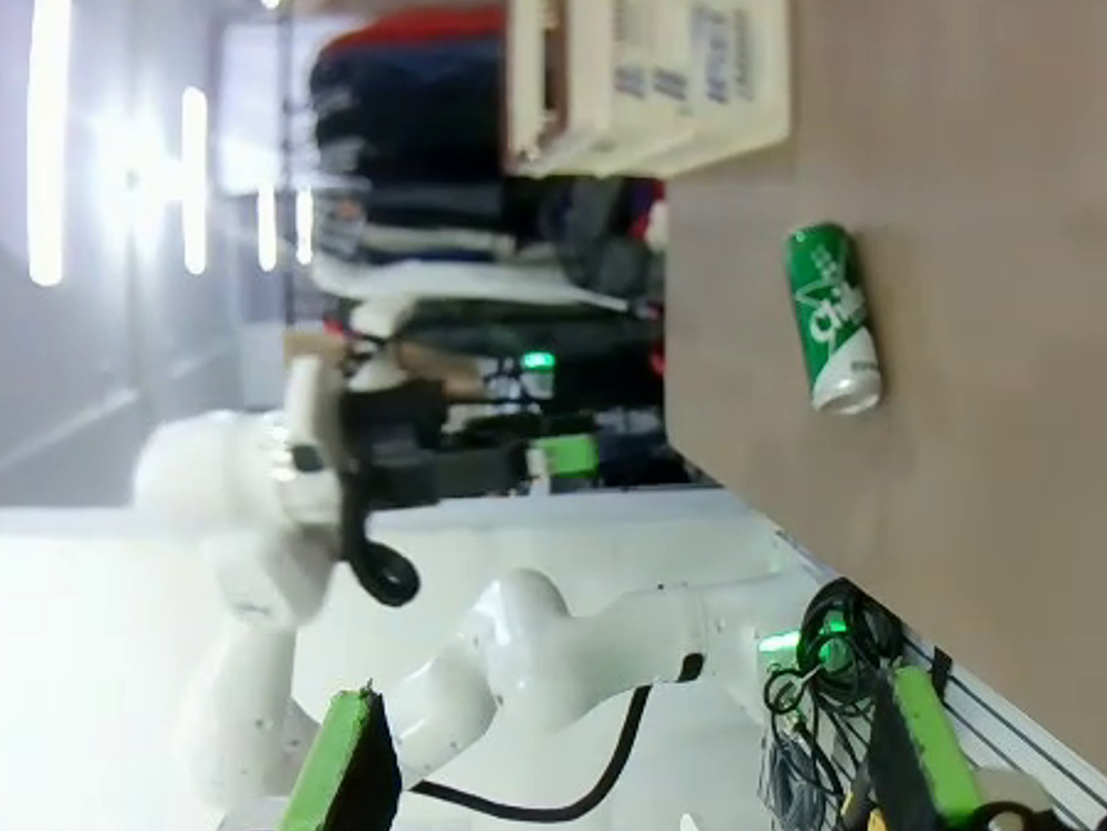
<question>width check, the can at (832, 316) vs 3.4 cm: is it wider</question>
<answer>Yes</answer>
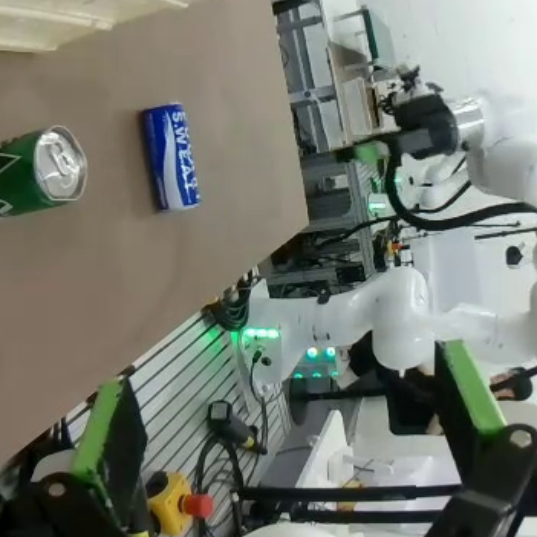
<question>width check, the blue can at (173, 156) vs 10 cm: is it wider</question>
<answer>No</answer>
